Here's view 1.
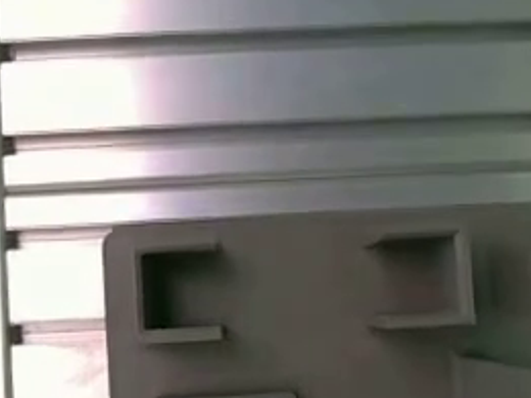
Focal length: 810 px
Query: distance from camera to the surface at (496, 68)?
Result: 35.6 cm
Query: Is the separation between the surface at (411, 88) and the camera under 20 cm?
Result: no
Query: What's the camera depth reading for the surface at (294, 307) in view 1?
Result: 33.3 cm
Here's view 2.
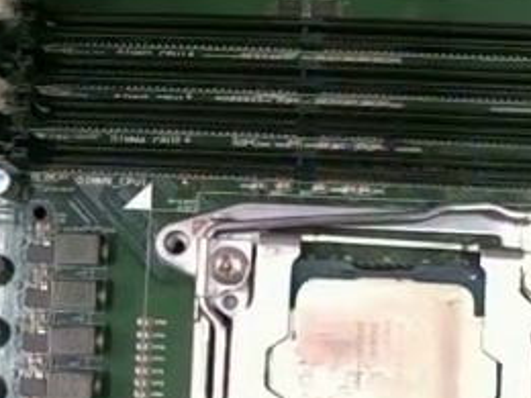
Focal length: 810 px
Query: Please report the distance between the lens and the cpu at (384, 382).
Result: 17.4 cm
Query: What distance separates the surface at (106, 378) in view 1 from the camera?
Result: 33.1 cm
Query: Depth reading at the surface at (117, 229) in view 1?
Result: 33.5 cm
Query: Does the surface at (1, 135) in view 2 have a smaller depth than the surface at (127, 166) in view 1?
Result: yes
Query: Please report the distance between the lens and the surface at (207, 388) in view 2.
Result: 17.8 cm
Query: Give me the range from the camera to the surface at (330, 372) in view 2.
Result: 17.5 cm
